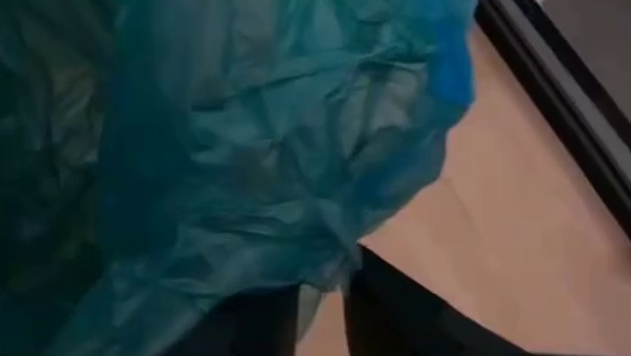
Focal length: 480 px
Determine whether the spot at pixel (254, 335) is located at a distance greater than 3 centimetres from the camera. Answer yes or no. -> yes
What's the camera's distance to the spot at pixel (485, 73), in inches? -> Its depth is about 21.3 inches.
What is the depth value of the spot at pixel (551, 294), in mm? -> I'd estimate 436 millimetres.
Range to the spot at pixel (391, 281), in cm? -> Its depth is about 8.5 centimetres.
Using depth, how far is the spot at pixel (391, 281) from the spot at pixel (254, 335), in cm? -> Close to 3.0 centimetres.
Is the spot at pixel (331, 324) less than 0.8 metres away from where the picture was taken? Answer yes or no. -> yes
